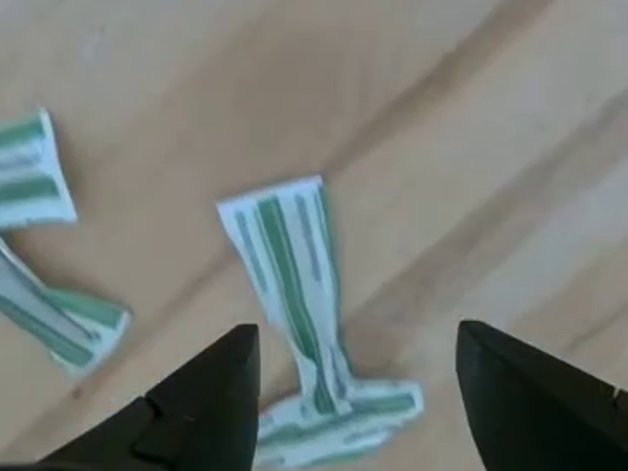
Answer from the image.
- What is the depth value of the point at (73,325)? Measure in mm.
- about 181 mm
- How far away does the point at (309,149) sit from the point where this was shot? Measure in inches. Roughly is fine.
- about 7 in
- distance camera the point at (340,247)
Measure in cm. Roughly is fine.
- about 19 cm
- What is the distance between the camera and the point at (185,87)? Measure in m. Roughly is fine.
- about 0.17 m
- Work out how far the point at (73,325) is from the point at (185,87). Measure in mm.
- about 85 mm
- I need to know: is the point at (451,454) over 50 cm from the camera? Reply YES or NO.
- NO
